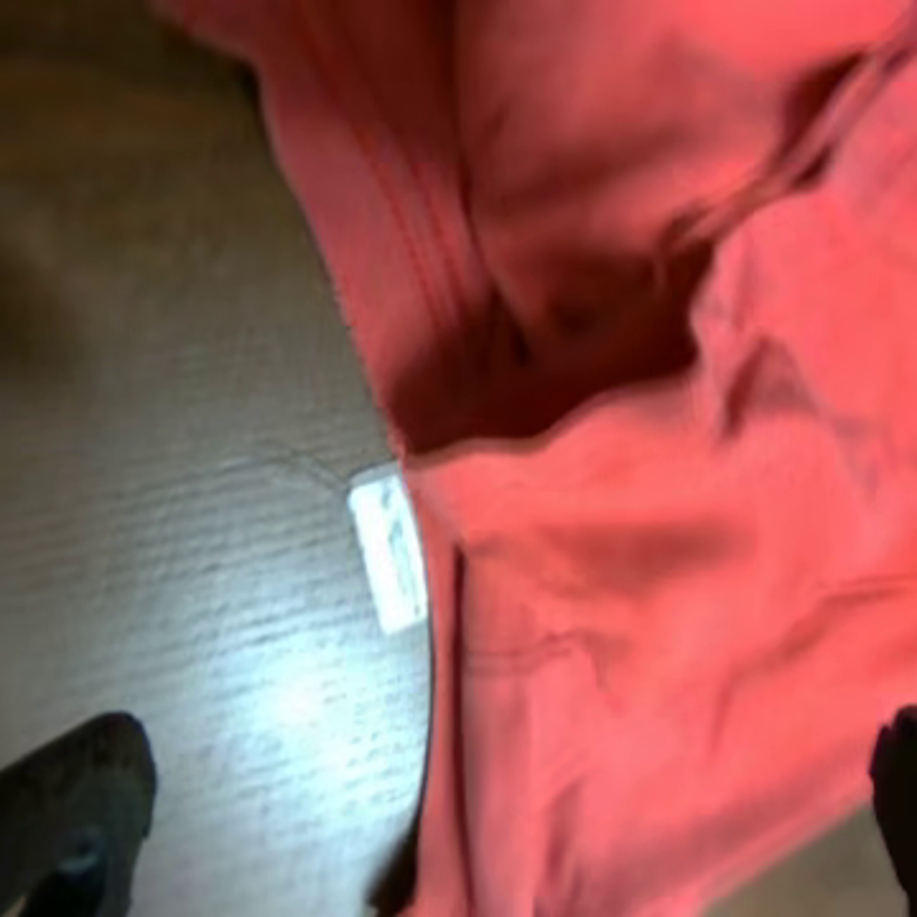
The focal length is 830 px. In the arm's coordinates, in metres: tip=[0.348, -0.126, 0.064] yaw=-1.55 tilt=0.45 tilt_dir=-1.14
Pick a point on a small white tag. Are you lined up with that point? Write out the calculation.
Small white tag: at (388, 551)
Spot straight below the gripper: (355, 533)
Offset right in the image: about 0.006 m
Offset up in the image: about -0.005 m
Image right, in the arm's axes = (cos(yaw), sin(yaw)) = (cos(-1.55), sin(-1.55)) = (0.021, -1.000)
Image up, in the arm's axes = (-sin(yaw), cos(yaw)) = (1.000, 0.021)
Move = offset right * image right + offset up * image up = 0.006 * (0.021, -1.000) + (-0.005) * (1.000, 0.021) = (-0.005, -0.006) m
New position = tip + move = (0.348, -0.126) + (-0.005, -0.006) = (0.343, -0.132) m
Length of the move = sqrt((-0.005)^2 + (-0.006)^2) = 0.008 m
Lined up (within 0.02 m)? 0.008 < 0.02, so yes
